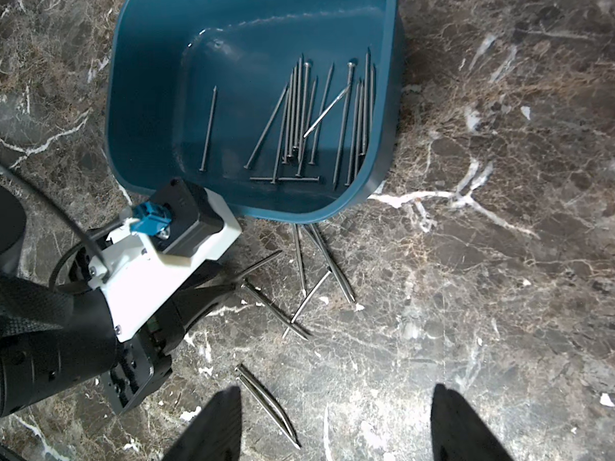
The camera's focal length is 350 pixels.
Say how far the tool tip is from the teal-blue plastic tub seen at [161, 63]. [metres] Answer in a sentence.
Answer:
The gap is 0.325 m.
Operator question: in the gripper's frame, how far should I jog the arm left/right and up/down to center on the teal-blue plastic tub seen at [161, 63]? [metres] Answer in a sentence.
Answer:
You'd move 0.160 m to the left and 0.054 m up.
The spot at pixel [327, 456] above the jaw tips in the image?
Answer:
No.
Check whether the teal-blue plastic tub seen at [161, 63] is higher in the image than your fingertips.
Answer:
Yes.
